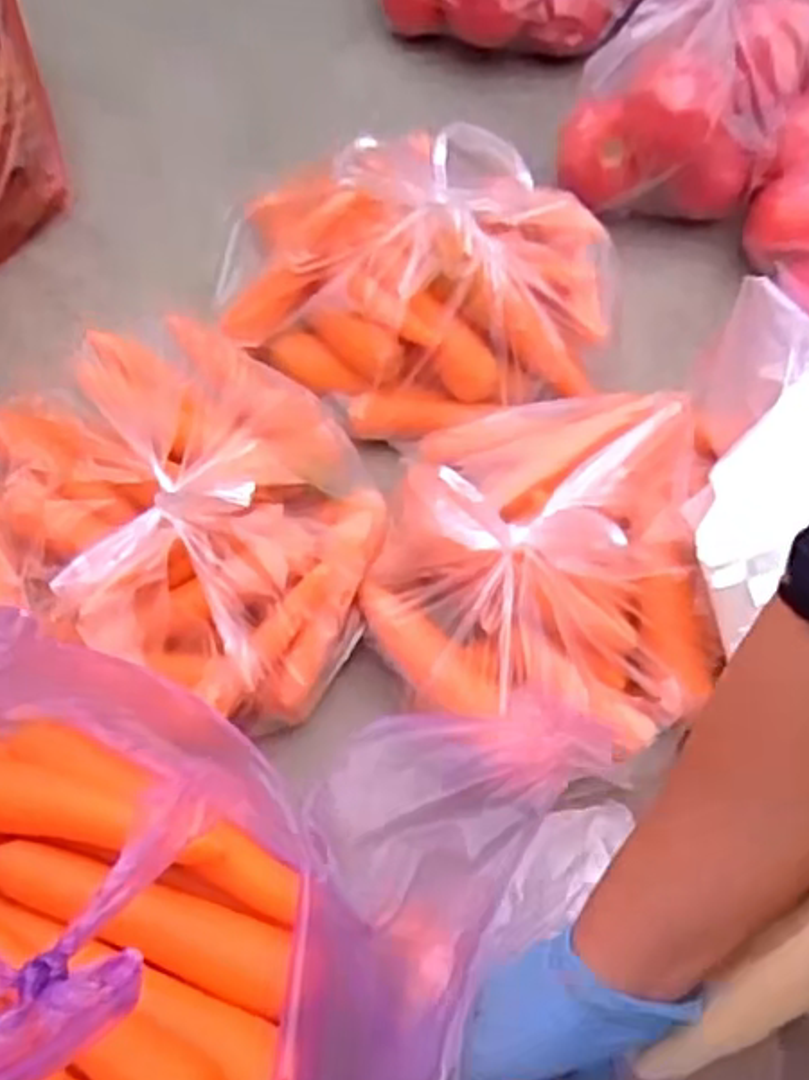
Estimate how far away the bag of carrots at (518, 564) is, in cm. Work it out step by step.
Endpoints: (359, 603), (709, 603)
Actual span: about 20.4 cm
Apparent span = 709 - 359 = 350 px
Focal length: about 1060 px
Depth = focal length * actual span / apparent span = 1060 * 20.4 / 350 = 61.8 cm
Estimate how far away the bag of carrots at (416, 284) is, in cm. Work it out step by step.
Endpoints: (223, 294), (610, 294)
Actual span: about 26.0 cm
Apparent span = 610 - 223 = 387 px
Depth = focal length * actual span / apparent span = 1060 * 26.0 / 387 = 71.2 cm
